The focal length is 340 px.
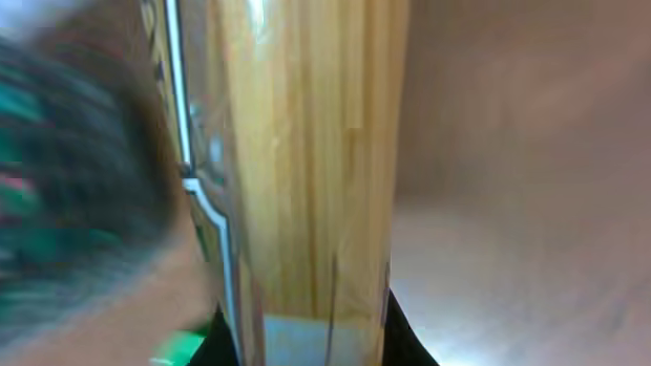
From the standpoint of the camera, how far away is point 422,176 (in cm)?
29.6

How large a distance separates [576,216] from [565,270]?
4.4 centimetres

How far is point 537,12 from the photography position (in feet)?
0.880

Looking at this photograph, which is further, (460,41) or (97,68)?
(97,68)

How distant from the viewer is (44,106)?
0.842 feet

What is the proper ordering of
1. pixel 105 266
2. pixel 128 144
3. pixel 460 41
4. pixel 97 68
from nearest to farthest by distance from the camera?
pixel 105 266 < pixel 460 41 < pixel 128 144 < pixel 97 68

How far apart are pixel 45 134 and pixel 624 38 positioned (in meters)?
0.438

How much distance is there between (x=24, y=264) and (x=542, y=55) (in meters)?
0.387

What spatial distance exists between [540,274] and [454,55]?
0.635 ft

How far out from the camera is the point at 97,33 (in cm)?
37.2

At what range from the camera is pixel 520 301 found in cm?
28.2

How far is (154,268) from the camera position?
0.368m

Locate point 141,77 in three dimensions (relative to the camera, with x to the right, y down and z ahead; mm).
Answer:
(-198, -114, 360)

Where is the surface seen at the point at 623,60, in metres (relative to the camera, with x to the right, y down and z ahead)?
(0.224, -0.093, 0.256)

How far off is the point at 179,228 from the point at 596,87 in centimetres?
39.5

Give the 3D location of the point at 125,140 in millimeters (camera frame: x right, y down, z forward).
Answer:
(-201, -43, 338)

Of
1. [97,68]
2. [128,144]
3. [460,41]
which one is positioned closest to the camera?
[460,41]

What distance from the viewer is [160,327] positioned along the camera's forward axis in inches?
14.54

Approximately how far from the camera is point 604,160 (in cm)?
26.3

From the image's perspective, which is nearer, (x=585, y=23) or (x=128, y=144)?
(x=585, y=23)

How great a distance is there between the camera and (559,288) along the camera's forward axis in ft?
0.900

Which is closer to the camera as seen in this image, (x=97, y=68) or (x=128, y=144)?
(x=128, y=144)

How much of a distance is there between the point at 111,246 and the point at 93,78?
0.222m
